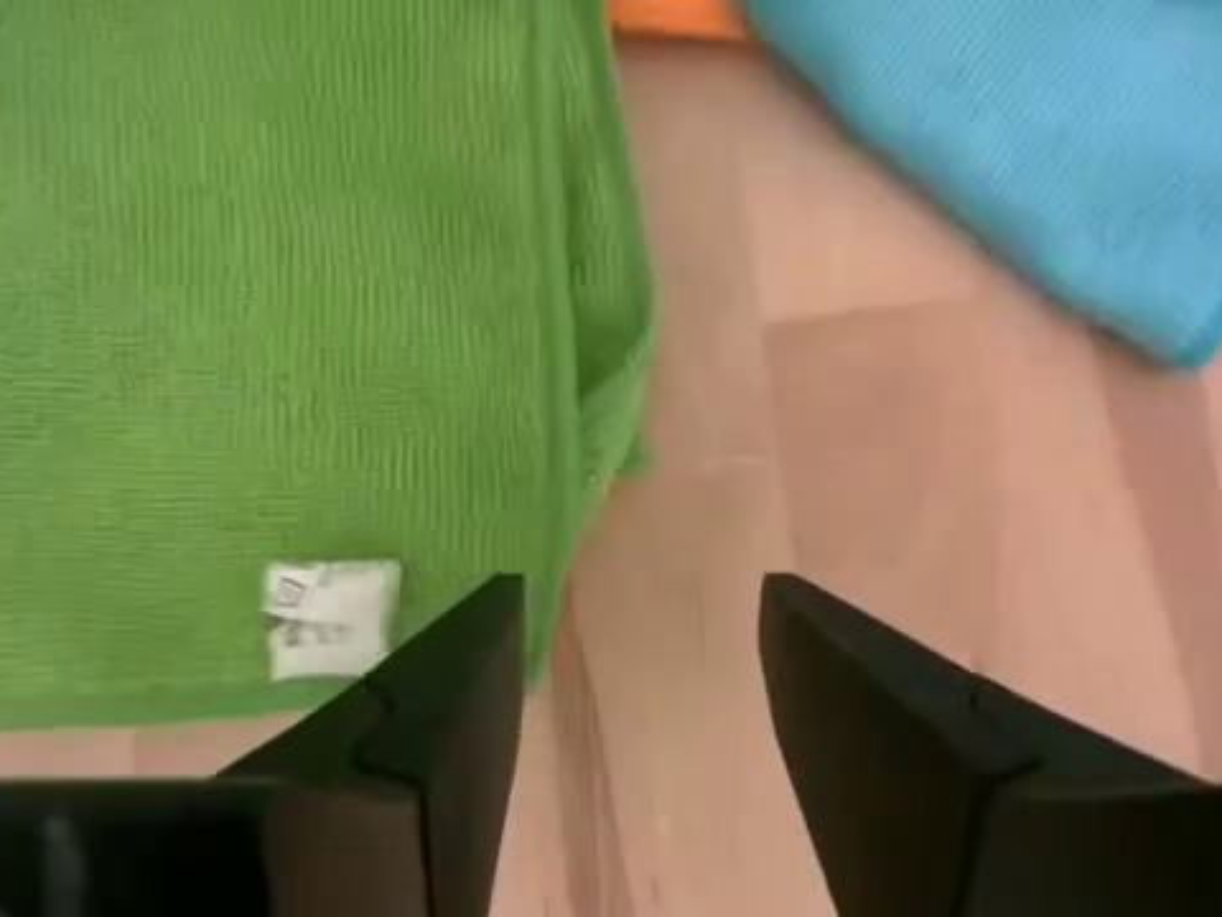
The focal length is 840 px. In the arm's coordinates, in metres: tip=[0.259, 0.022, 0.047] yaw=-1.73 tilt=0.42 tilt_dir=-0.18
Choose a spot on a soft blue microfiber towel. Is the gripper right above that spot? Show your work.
Soft blue microfiber towel: pixel (1134, 131)
Where the gripper would land: (635, 573)
Offset right in the image ≈ 0.106 m
Offset up in the image ≈ 0.093 m
Image right, in the arm's axes = (cos(yaw), sin(yaw)) = (cos(-1.73), sin(-1.73)) = (-0.159, -0.987)
Image up, in the arm's axes = (-sin(yaw), cos(yaw)) = (0.987, -0.159)
Move = offset right × image right + offset up × image up = 0.106 × (-0.159, -0.987) + 0.093 × (0.987, -0.159) = (0.075, -0.119) m
Target = tip + move = (0.259, 0.022) + (0.075, -0.119) = (0.334, -0.097) m
Length of the move = √(0.075² + (-0.119)²) = 0.141 m
Lined up (within 0.02 m)? 0.141 ≥ 0.02, so no
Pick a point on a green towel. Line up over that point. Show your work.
Green towel: pixel (212, 281)
Where the gripper would land: (635, 573)
Offset right in the image ≈ -0.077 m
Offset up in the image ≈ 0.052 m
Image right, in the arm's axes = (cos(yaw), sin(yaw)) = (cos(-1.73), sin(-1.73)) = (-0.159, -0.987)
Image up, in the arm's axes = (-sin(yaw), cos(yaw)) = (0.987, -0.159)
Move = offset right × image right + offset up × image up = -0.077 × (-0.159, -0.987) + 0.052 × (0.987, -0.159) = (0.064, 0.068) m
Target = tip + move = (0.259, 0.022) + (0.064, 0.068) = (0.323, 0.090) m
Length of the move = √(0.064² + 0.068²) = 0.093 m
Lined up before the move (within 0.02 m)? 0.093 ≥ 0.02, so no
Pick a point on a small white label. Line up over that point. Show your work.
Small white label: pixel (332, 599)
Where the gripper would land: (635, 573)
Offset right in the image ≈ -0.056 m
Offset up in the image ≈ -0.005 m
Image right, in the arm's axes = (cos(yaw), sin(yaw)) = (cos(-1.73), sin(-1.73)) = (-0.159, -0.987)
Image up, in the arm's axes = (-sin(yaw), cos(yaw)) = (0.987, -0.159)
Move = offset right × image right + offset up × image up = -0.056 × (-0.159, -0.987) + (-0.005) × (0.987, -0.159) = (0.004, 0.056) m
Target = tip + move = (0.259, 0.022) + (0.004, 0.056) = (0.263, 0.078) m
Length of the move = √(0.004² + 0.056²) = 0.056 m
Lined up before the move (within 0.02 m)? 0.056 ≥ 0.02, so no
